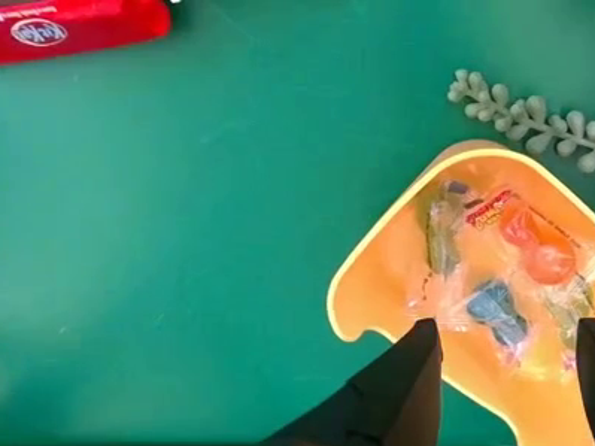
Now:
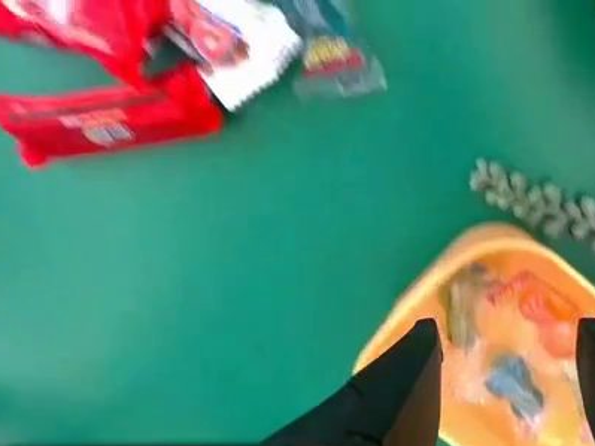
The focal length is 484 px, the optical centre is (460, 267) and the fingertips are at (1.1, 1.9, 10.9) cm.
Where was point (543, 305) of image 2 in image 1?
[527, 227]
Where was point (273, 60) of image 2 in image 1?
out of view
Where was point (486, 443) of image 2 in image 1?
[470, 371]
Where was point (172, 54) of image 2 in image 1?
out of view
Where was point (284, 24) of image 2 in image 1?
out of view
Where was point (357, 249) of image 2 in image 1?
[329, 169]
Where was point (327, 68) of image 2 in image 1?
out of view
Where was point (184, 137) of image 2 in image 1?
[130, 41]
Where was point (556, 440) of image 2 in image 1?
[540, 368]
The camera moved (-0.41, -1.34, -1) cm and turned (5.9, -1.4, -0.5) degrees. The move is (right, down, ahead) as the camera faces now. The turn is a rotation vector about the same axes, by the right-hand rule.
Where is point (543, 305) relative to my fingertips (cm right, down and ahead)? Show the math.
Match in image 1: (527, 227)
Lens distortion: small
Without the rotation = (527, 227) rotated by (-5.9, 1.4, 0.5) degrees = (539, 278)
Disparity in y = 278 - 305 = -27 px
Pixels from centre = 278 - 267 = 11 px
Depth = (focal length * move down - pixels from centre * move ahead) / disparity = (484 * (-1.34) - 11 * (-1)) / (-27) = (-648.56 - (-11)) / (-27) = -637.56 / (-27) = 23.6 cm
Right of the camera = (x - centre x) * depth / focal length = (543 - 460) * 23.6 / 484 = 4.0 cm
Down from the camera = (y - centre y) * depth / focal length = (305 - 267) * 23.6 / 484 = 1.9 cm
From the fingertips = (right, down, depth) - fingertips = (4.0, 1.9, 23.6) - (1.1, 1.9, 10.9) = (2.9, 0.0, 12.7) cm
Between the fingers? no
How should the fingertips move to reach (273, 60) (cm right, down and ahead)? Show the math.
Match in image 1: out of view, so can't triangulate
Depth by eye ~ 18.7 cm
Right of the camera = (x - centre x) * depth / focal length = (273 - 460) * 18.7 / 484 = -7.2 cm
Down from the camera = (y - centre y) * depth / focal length = (60 - 267) * 18.7 / 484 = -8.0 cm
From the fingertips = (right, down, depth) - fingertips = (-7.2, -8.0, 18.7) - (1.1, 1.9, 10.9) = (-8.3, -9.9, 7.8) cm
Between the fingers? no
